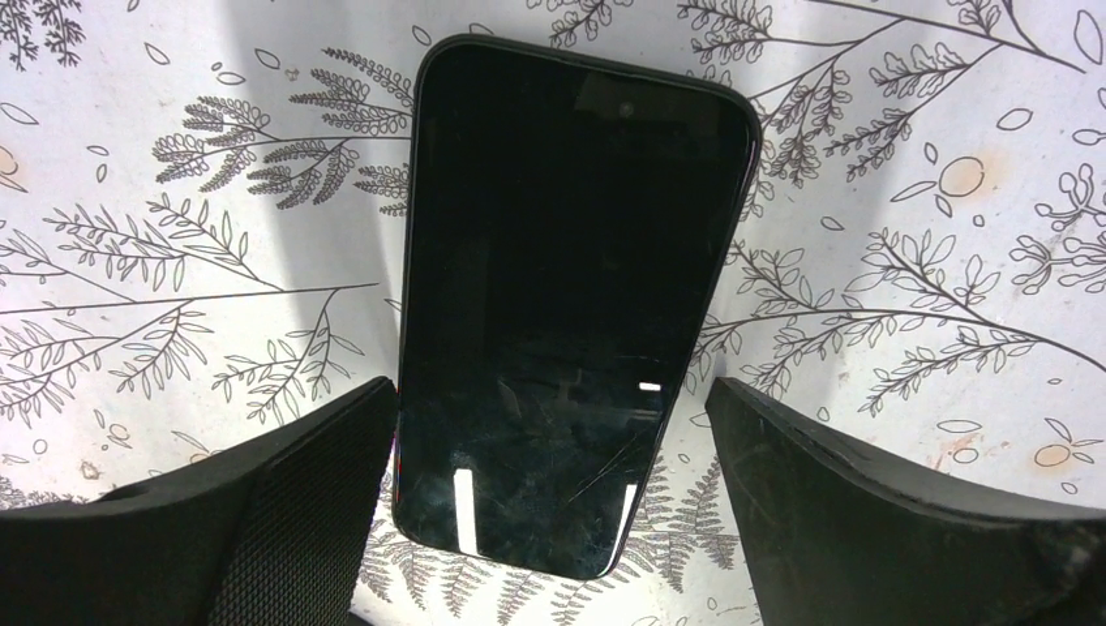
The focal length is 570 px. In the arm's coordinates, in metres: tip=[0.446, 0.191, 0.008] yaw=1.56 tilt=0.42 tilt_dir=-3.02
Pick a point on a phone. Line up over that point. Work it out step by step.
Phone: pixel (586, 155)
Where the gripper would land: (555, 388)
Offset right in the image ~ 0.008 m
Offset up in the image ~ 0.061 m
Image right, in the arm's axes = (cos(yaw), sin(yaw)) = (cos(1.56), sin(1.56)) = (0.011, 1.000)
Image up, in the arm's axes = (-sin(yaw), cos(yaw)) = (-1.000, 0.011)
Move = offset right * image right + offset up * image up = 0.008 * (0.011, 1.000) + 0.061 * (-1.000, 0.011) = (-0.061, 0.009) m
New position = tip + move = (0.446, 0.191) + (-0.061, 0.009) = (0.385, 0.200) m
Distance to move = sqrt((-0.061)**2 + 0.009**2) = 0.062 m
Lined up before moving (within 0.02 m)? 0.062 >= 0.02, so no
